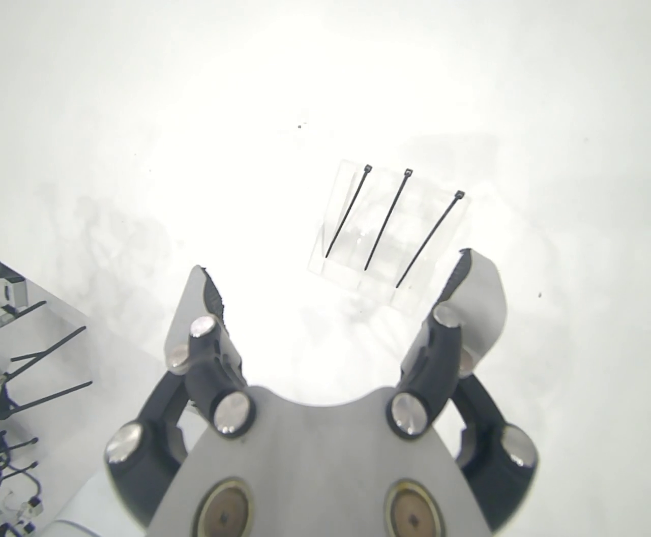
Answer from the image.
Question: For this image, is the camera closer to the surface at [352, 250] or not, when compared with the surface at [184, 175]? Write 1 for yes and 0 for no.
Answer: 1

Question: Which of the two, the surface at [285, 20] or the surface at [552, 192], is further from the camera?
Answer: The surface at [285, 20], I'd say.

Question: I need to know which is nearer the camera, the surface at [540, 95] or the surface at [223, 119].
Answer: That's the surface at [540, 95].

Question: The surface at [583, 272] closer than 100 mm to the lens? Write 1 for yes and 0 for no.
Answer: 0

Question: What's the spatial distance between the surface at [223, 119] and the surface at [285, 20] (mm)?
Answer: Approximately 100 mm.

